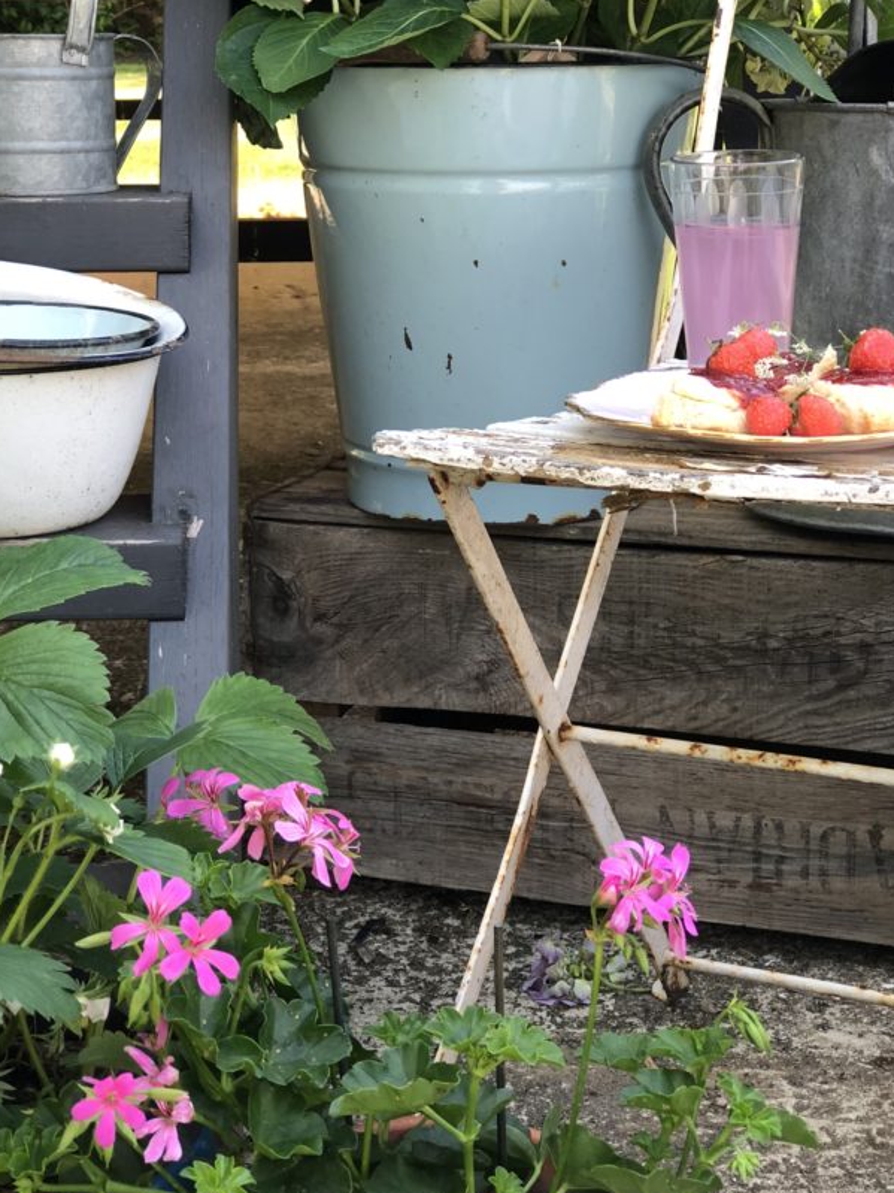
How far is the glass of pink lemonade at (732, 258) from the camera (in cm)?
151.0
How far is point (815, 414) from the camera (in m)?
1.263
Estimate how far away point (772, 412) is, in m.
1.271
